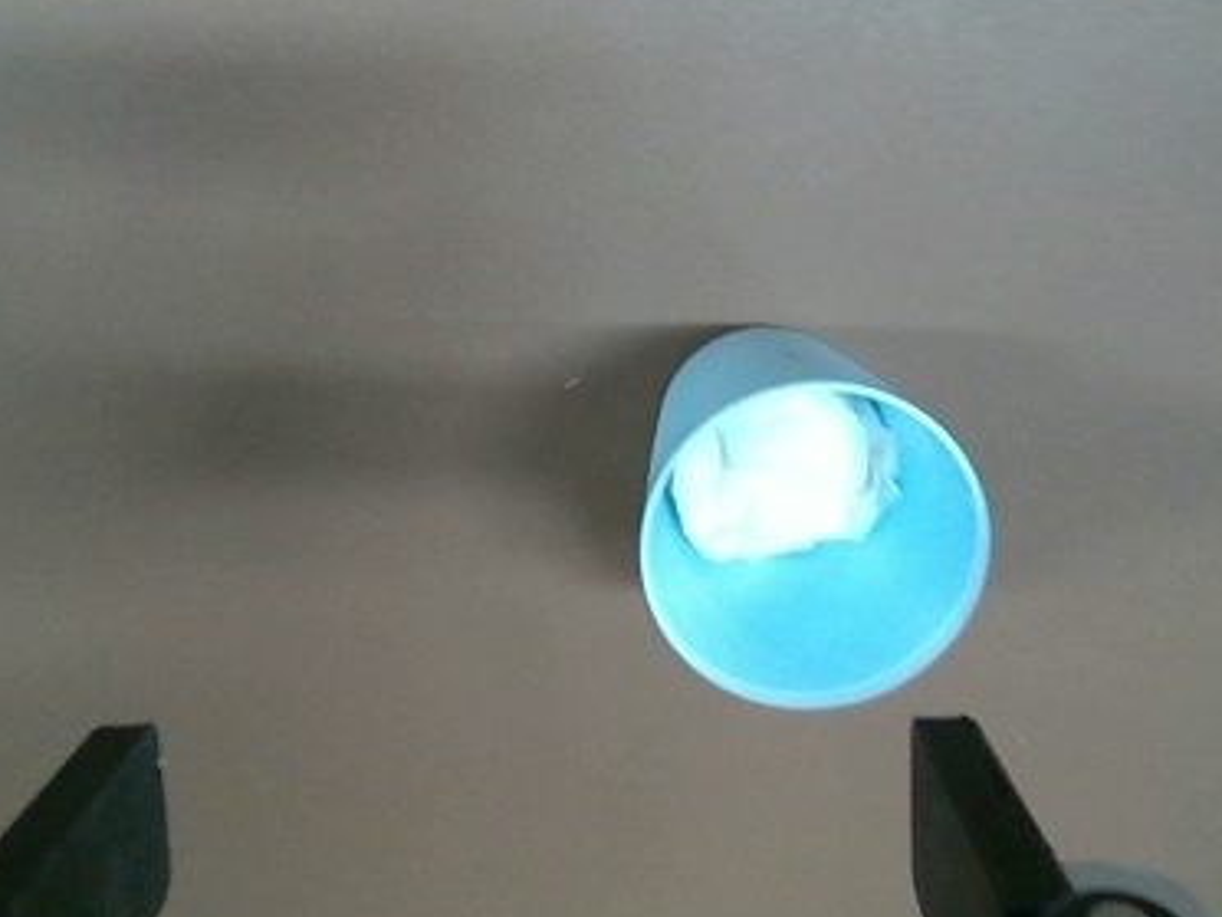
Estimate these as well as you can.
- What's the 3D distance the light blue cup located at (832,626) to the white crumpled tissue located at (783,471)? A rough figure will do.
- ~4 cm
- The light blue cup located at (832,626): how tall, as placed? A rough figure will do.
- ~7 cm
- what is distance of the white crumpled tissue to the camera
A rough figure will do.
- ~32 cm
